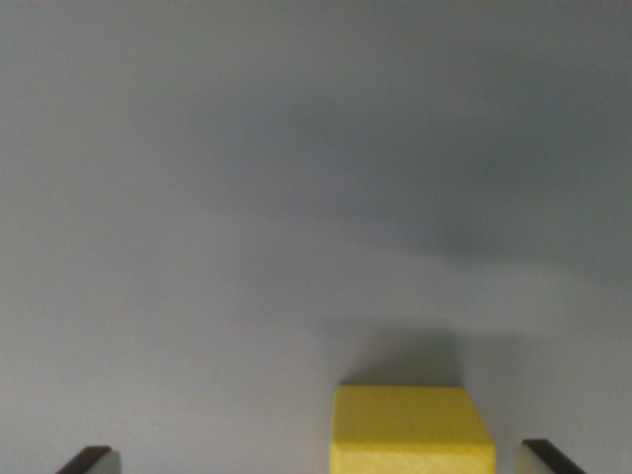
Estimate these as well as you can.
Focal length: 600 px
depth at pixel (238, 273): 200 mm
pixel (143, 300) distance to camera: 202 mm
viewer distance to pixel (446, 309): 199 mm
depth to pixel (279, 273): 200 mm
